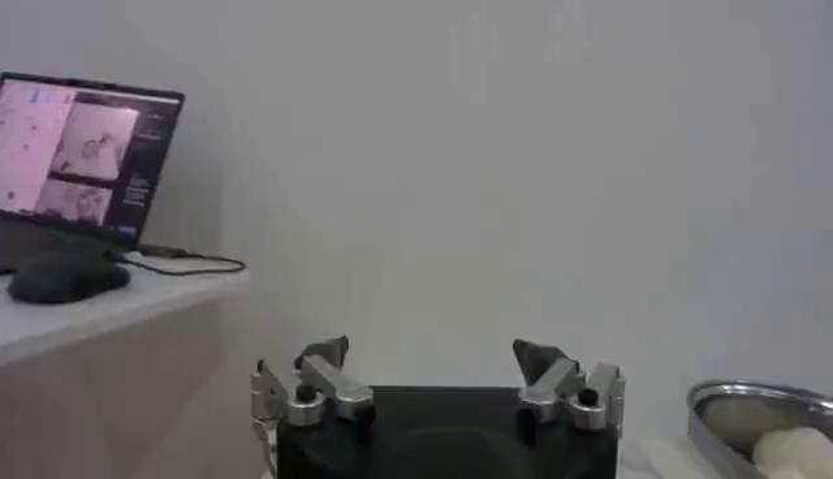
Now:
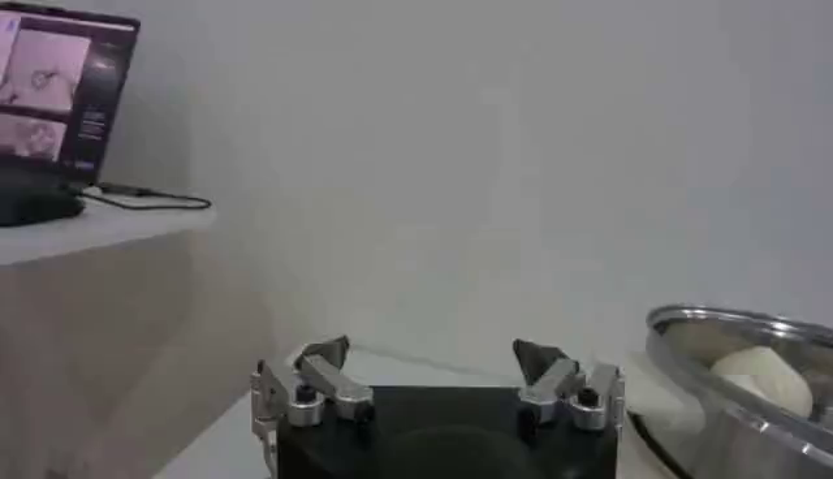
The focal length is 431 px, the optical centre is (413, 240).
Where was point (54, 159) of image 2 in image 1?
[99, 223]
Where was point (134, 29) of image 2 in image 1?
[179, 102]
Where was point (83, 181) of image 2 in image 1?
[126, 247]
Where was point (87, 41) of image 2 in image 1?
[135, 112]
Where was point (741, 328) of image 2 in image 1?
[784, 406]
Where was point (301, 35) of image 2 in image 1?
[332, 104]
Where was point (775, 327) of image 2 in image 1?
[822, 405]
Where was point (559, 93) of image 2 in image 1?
[582, 159]
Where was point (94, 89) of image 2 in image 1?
[139, 157]
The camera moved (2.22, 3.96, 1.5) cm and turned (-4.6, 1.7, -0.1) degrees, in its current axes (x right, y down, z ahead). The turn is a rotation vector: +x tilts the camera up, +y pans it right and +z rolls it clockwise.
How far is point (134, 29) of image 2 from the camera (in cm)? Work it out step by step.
Same point in image 1: (179, 102)
Lens distortion: small
Without the rotation = (179, 102) rotated by (4.6, -1.7, 0.1) degrees = (155, 60)
Shift in y = 60 - 29 = 31 px
Pixels from centre = 60 - 240 = -180 px
Depth = (focal length * move down - pixels from centre * move ahead) / shift = (431 * 3.96 - (-180) * 1.5) / 31 = (1706.76 - (-270)) / 31 = 1976.76 / 31 = 63.8 cm
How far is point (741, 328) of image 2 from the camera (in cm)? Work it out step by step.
Same point in image 1: (784, 406)
Lens distortion: small
Without the rotation = (784, 406) rotated by (4.6, -1.7, 0.1) degrees = (753, 365)
Shift in y = 365 - 328 = 37 px
Pixels from centre = 365 - 240 = 125 px
Depth = (focal length * move down - pixels from centre * move ahead) / shift = (431 * 3.96 - 125 * 1.5) / 37 = (1706.76 - 187.5) / 37 = 1519.26 / 37 = 41.1 cm
